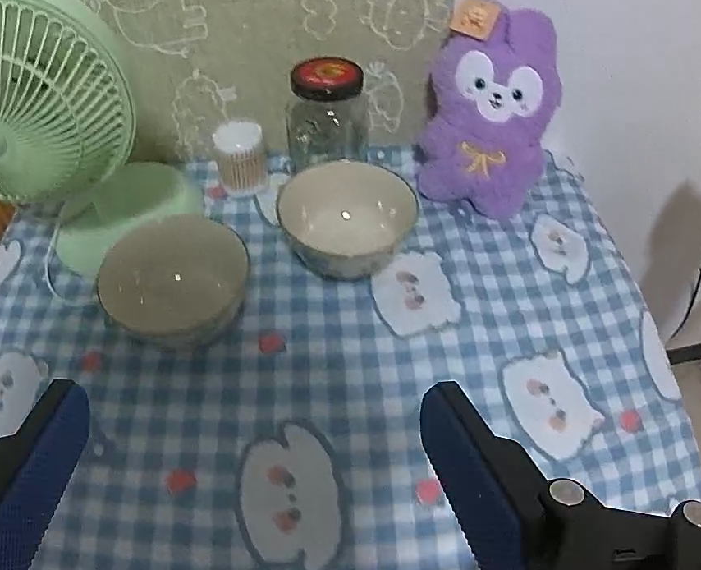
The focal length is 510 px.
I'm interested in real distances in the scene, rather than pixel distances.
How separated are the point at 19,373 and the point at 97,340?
0.272 feet

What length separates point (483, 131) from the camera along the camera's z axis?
0.472 metres

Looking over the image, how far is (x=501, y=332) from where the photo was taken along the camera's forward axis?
44.3 cm

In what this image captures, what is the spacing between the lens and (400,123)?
0.579 metres

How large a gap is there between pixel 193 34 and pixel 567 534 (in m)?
0.530

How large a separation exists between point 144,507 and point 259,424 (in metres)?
0.111

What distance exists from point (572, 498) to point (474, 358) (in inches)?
13.83

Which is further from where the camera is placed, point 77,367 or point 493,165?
point 493,165

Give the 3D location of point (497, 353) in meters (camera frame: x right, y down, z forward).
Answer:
(0.130, 0.060, 0.429)

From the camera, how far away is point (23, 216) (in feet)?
1.696

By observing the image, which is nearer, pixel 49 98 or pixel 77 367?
pixel 49 98

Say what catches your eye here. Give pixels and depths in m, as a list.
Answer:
- purple plush (489, 125): 0.469 m
- green fan (9, 94): 0.253 m

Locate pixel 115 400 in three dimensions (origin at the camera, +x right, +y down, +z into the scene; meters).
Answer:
(-0.193, 0.100, 0.383)

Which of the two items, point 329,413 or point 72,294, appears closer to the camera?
point 329,413

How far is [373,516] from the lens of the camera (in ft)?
1.109

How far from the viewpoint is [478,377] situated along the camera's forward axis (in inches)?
16.26

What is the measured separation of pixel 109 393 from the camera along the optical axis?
1.269 feet

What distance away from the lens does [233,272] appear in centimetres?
40.7
